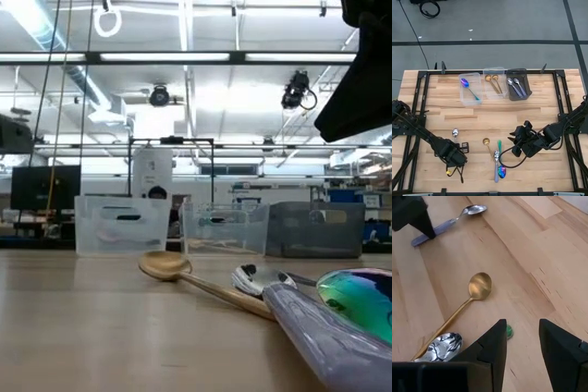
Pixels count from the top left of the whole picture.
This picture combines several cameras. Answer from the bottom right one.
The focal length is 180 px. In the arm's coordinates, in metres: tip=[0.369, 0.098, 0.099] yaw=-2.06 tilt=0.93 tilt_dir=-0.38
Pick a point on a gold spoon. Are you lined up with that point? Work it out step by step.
Gold spoon: pixel (479, 286)
Where the gripper would land, going straight down: (532, 362)
Offset right in the picture ≈ -0.068 m
Offset up in the picture ≈ 0.101 m
Picture right, in the arm's axes = (cos(yaw), sin(yaw)) = (cos(-2.06), sin(-2.06)) = (-0.470, -0.883)
Picture up, in the arm's axes = (-sin(yaw), cos(yaw)) = (0.883, -0.470)
Move = offset right × picture right + offset up × picture up = -0.068 × (-0.470, -0.883) + 0.101 × (0.883, -0.470) = (0.121, 0.013) m
Target = tip + move = (0.369, 0.098) + (0.121, 0.013) = (0.490, 0.111) m
Length of the move = √(0.121² + 0.013²) = 0.122 m
Lined up (within 0.02 m)? 0.122 ≥ 0.02, so no
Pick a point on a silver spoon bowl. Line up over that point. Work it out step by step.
Silver spoon bowl: pixel (445, 346)
Where the gripper would land, going straight down: (532, 362)
Offset right in the picture ≈ -0.101 m
Offset up in the picture ≈ 0.018 m
Picture right, in the arm's axes = (cos(yaw), sin(yaw)) = (cos(-2.06), sin(-2.06)) = (-0.470, -0.883)
Picture up, in the arm's axes = (-sin(yaw), cos(yaw)) = (0.883, -0.470)
Move = offset right × picture right + offset up × picture up = -0.101 × (-0.470, -0.883) + 0.018 × (0.883, -0.470) = (0.063, 0.081) m
Target = tip + move = (0.369, 0.098) + (0.063, 0.081) = (0.432, 0.179) m
Length of the move = √(0.063² + 0.081²) = 0.103 m
Lined up before the move (within 0.02 m)? 0.103 ≥ 0.02, so no
